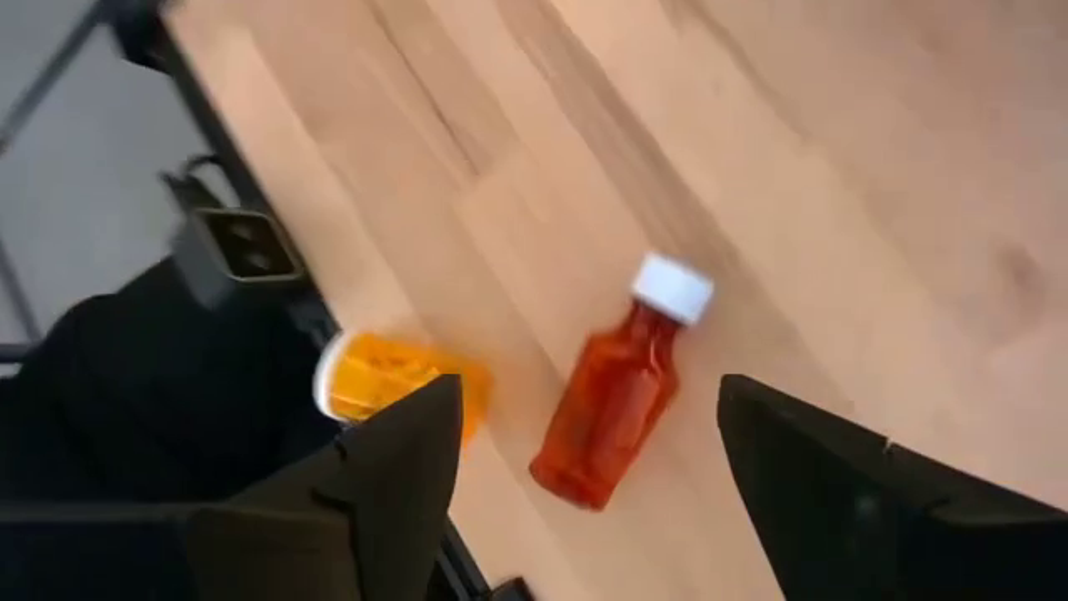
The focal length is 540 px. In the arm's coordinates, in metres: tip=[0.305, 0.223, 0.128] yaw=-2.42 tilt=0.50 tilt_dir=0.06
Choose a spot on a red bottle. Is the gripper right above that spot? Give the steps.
Red bottle: pixel (618, 388)
Going straight down, the gripper lands at: (679, 333)
Offset right in the image: about -0.023 m
Offset up in the image: about -0.021 m
Image right, in the arm's axes = (cos(yaw), sin(yaw)) = (cos(-2.42), sin(-2.42)) = (-0.751, -0.661)
Image up, in the arm's axes = (-sin(yaw), cos(yaw)) = (0.661, -0.751)
Move = offset right * image right + offset up * image up = -0.023 * (-0.751, -0.661) + (-0.021) * (0.661, -0.751) = (0.003, 0.031) m
Goal = tip + move = (0.305, 0.223) + (0.003, 0.031) = (0.308, 0.254) m
Length of the move = sqrt(0.003^2 + 0.031^2) = 0.031 m
Lined up (within 0.02 m)? 0.031 >= 0.02, so no
